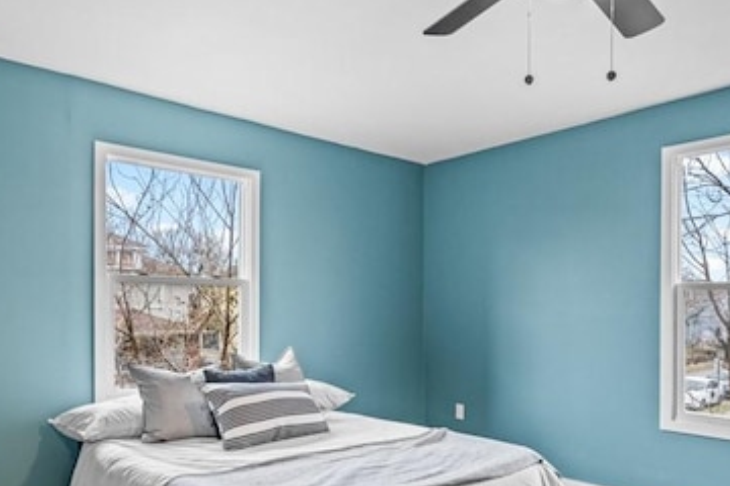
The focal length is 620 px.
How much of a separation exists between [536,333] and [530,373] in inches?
11.5

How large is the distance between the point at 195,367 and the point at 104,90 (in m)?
1.67

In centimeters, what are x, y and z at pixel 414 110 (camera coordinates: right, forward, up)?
(31, 391, 81)

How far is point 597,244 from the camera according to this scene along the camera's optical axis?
406cm

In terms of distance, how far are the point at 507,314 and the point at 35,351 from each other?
10.0ft

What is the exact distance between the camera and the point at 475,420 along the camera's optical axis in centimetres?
464

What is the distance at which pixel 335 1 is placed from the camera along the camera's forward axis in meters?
2.60

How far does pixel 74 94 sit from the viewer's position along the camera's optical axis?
3.35 meters

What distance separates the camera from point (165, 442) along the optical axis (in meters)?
2.89

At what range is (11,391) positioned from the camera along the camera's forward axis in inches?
117

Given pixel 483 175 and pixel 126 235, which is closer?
pixel 126 235

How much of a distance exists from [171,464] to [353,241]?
2.48 metres

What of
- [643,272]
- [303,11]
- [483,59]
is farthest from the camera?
[643,272]

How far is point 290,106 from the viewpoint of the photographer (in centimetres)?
383

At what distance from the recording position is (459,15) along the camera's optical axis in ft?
7.25

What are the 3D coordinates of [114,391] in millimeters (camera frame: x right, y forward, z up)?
(-1369, 3322, -820)

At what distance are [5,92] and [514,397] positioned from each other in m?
3.64

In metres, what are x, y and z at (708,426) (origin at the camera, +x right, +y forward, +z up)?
(1.95, 3.45, -1.05)

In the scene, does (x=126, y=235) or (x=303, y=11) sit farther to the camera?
(x=126, y=235)

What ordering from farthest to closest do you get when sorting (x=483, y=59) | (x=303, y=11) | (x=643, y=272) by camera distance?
(x=643, y=272), (x=483, y=59), (x=303, y=11)

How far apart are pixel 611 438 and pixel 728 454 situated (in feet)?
2.22

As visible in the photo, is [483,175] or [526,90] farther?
[483,175]

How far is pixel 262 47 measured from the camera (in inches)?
119
